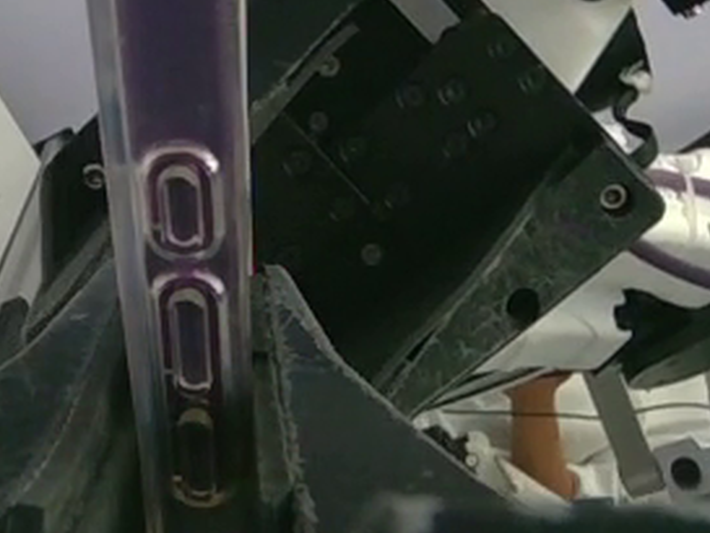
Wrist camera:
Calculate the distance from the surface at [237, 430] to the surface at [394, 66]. around 0.171m
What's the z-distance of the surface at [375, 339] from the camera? around 0.249m
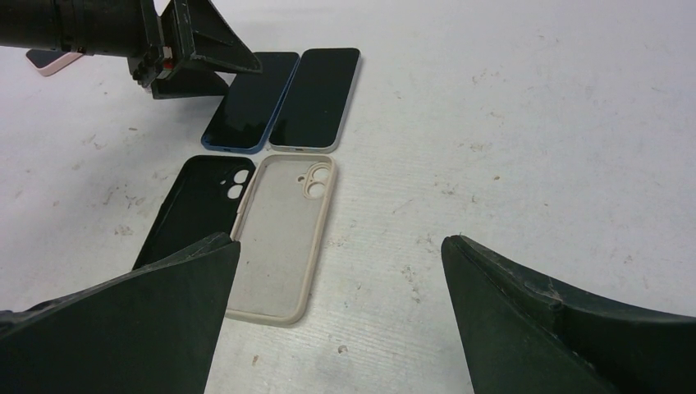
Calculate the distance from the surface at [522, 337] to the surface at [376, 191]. around 0.230m
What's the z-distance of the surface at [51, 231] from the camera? around 0.348m
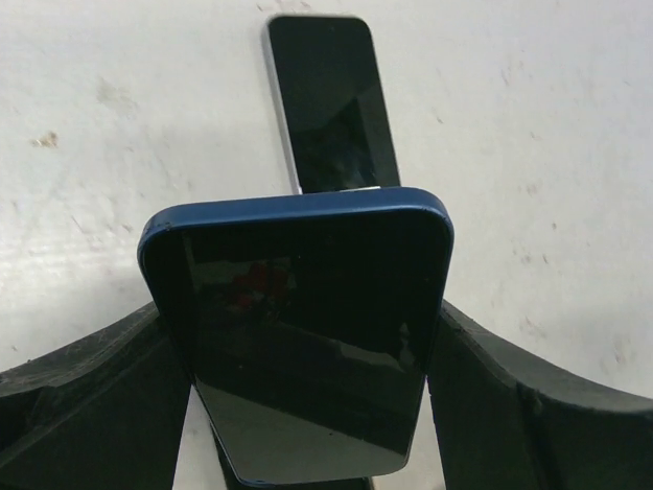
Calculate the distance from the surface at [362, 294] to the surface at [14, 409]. around 0.071m
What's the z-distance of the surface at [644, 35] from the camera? around 0.440m
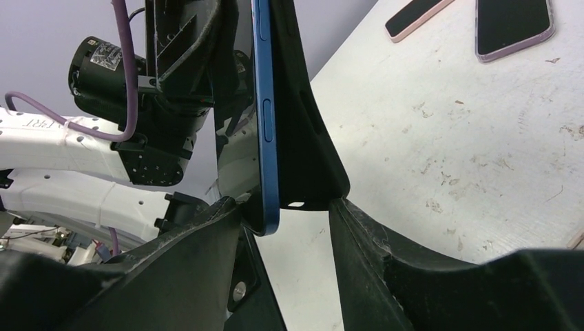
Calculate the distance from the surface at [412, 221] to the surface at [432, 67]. around 0.242m
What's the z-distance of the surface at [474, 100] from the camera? around 0.348m
